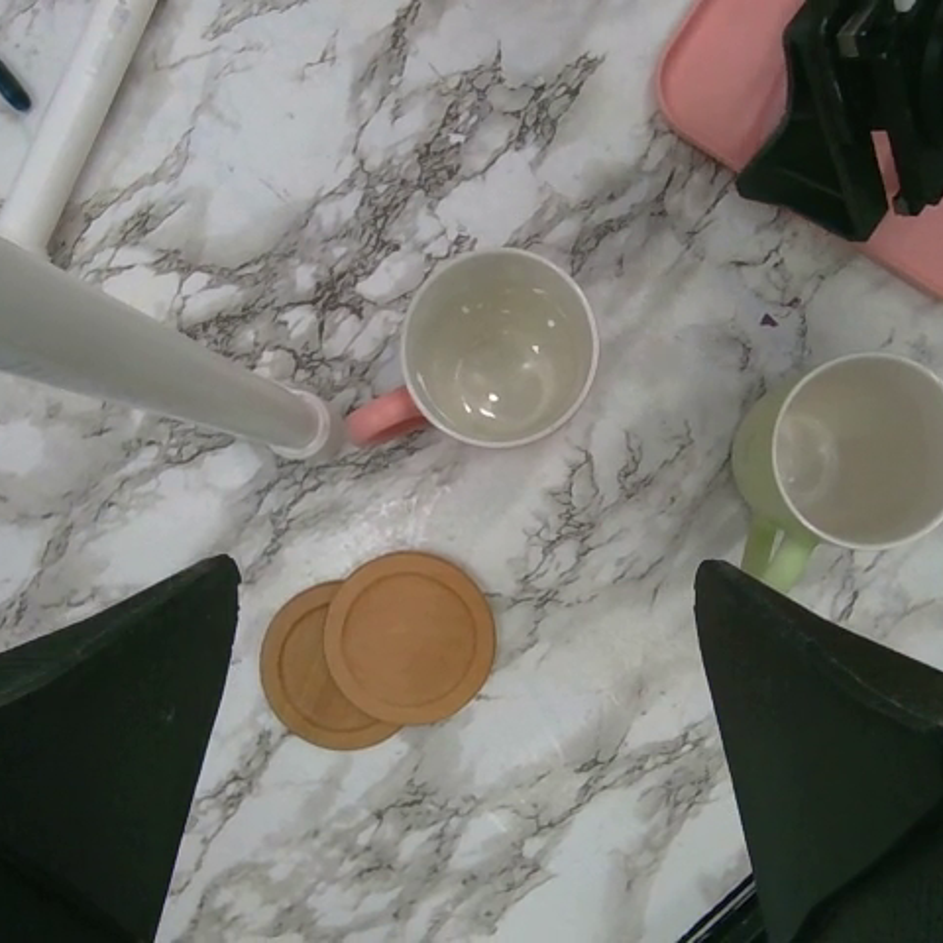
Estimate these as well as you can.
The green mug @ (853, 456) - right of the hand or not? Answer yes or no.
Yes
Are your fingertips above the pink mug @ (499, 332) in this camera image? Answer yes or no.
No
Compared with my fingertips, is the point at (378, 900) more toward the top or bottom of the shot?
Bottom
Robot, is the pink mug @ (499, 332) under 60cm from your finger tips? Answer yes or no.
Yes
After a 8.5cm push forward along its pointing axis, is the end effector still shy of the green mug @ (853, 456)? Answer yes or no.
Yes
